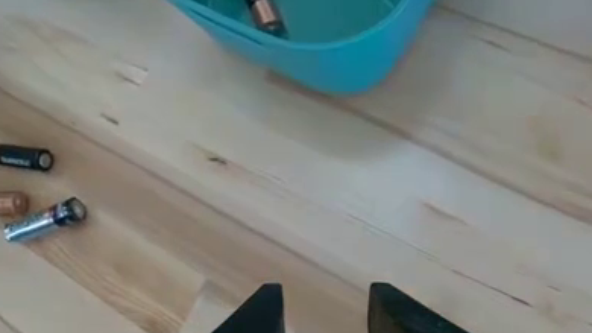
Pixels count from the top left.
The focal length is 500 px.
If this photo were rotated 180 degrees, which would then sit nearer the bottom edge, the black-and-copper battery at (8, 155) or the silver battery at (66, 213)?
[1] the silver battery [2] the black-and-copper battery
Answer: [2] the black-and-copper battery
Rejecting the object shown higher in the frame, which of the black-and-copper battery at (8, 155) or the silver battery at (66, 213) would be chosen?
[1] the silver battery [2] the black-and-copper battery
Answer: [1] the silver battery
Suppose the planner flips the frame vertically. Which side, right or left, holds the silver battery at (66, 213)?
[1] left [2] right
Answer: [1] left
